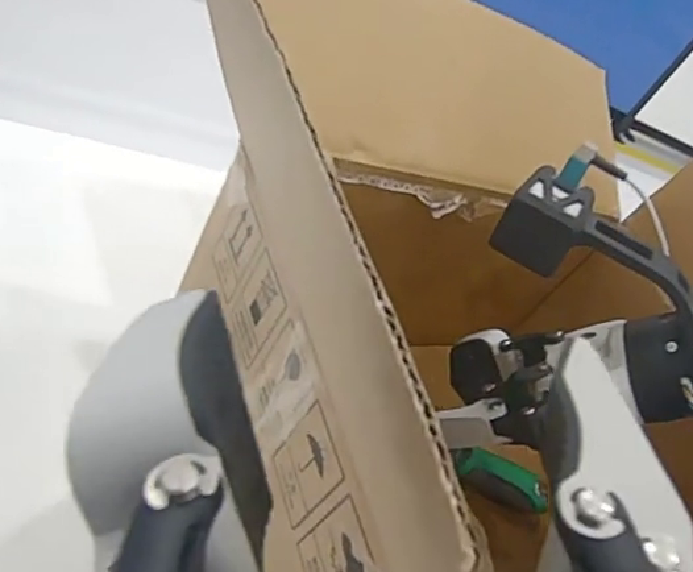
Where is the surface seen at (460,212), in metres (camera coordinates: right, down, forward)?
(0.070, -0.044, 0.384)

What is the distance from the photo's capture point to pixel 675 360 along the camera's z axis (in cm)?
28.9

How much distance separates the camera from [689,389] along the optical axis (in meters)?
0.285

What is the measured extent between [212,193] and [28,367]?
8.47 inches

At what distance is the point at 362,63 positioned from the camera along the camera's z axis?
33.8 cm

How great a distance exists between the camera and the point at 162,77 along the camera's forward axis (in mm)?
1739

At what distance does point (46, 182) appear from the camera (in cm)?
45.3

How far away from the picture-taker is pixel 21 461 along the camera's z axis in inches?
12.65

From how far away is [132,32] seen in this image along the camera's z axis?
1828 millimetres

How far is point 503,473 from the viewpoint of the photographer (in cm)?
40.3

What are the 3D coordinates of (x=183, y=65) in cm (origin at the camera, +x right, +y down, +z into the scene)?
(-44.5, -60.4, 182.4)

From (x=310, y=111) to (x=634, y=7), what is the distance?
2.909 m

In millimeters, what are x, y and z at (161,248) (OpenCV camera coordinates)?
(-130, -26, 461)

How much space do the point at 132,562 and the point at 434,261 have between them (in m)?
0.349

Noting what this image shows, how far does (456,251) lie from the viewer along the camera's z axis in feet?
1.347

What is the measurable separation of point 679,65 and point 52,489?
10.938 ft
